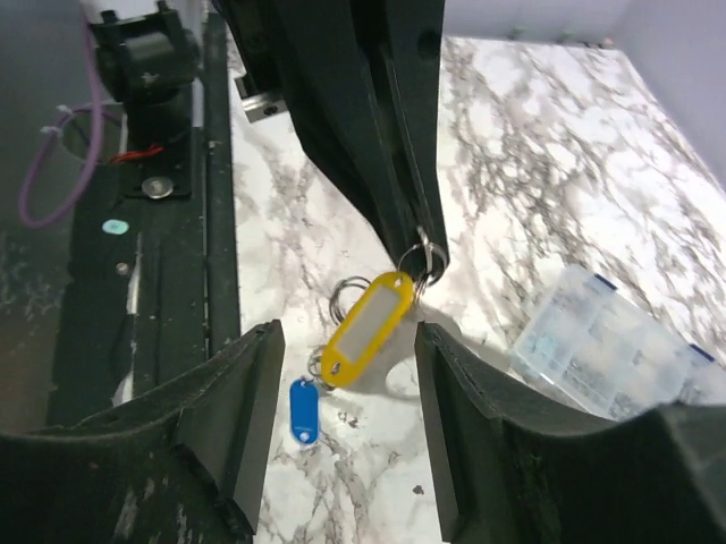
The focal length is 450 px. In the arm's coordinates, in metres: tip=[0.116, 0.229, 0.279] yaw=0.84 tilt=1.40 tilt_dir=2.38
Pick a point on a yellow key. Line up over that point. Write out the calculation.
Yellow key: at (379, 311)
Going straight down, the gripper lands at: (342, 349)
Gap right in the image ≈ 0.012 m
Gap up in the image ≈ 0.012 m
Image right, in the arm's axes = (cos(yaw), sin(yaw)) = (cos(0.84), sin(0.84)) = (0.667, 0.745)
Image up, in the arm's axes = (-sin(yaw), cos(yaw)) = (-0.745, 0.667)
Move = gap right * image right + gap up * image up = 0.012 * (0.667, 0.745) + 0.012 * (-0.745, 0.667) = (-0.001, 0.017) m
New position = tip + move = (0.116, 0.229) + (-0.001, 0.017) = (0.115, 0.246) m
Length of the move = sqrt((-0.001)^2 + 0.017^2) = 0.017 m
Lined up before moving (within 0.02 m)? 0.017 < 0.02, so yes
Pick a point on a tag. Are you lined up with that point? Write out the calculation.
Tag: at (303, 391)
Going straight down, the gripper lands at: (342, 349)
Gap right in the image ≈ -0.006 m
Gap up in the image ≈ 0.028 m, after correcting for the viewing angle (in raw pixels, the point is below the landing spot)
Image right, in the arm's axes = (cos(yaw), sin(yaw)) = (cos(0.84), sin(0.84)) = (0.667, 0.745)
Image up, in the arm's axes = (-sin(yaw), cos(yaw)) = (-0.745, 0.667)
Move = gap right * image right + gap up * image up = -0.006 * (0.667, 0.745) + 0.028 * (-0.745, 0.667) = (-0.025, 0.014) m
New position = tip + move = (0.116, 0.229) + (-0.025, 0.014) = (0.091, 0.243) m
Length of the move = sqrt((-0.025)^2 + 0.014^2) = 0.029 m
Lined up (within 0.02 m)? 0.029 >= 0.02, so no
